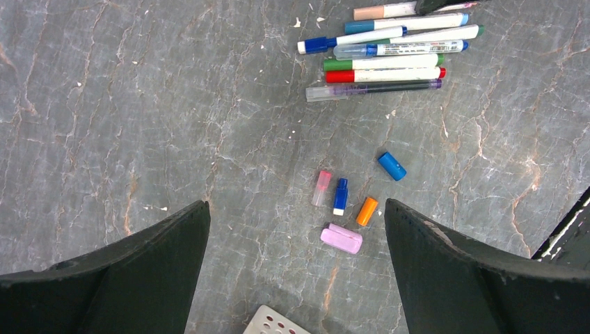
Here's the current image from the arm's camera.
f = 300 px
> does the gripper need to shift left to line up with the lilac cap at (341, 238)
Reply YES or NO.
NO.
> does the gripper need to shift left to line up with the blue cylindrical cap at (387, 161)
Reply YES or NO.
NO.
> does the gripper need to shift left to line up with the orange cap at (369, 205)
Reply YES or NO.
NO.
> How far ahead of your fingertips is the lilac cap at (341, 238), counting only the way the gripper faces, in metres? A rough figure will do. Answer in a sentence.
The gripper's remaining advance to be level with the lilac cap at (341, 238) is 0.07 metres.
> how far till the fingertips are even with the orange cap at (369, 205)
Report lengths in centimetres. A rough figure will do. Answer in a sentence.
The along-axis distance from the fingertips to the orange cap at (369, 205) works out to 10 centimetres.
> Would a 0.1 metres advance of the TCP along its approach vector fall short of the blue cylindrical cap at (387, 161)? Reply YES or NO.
YES.
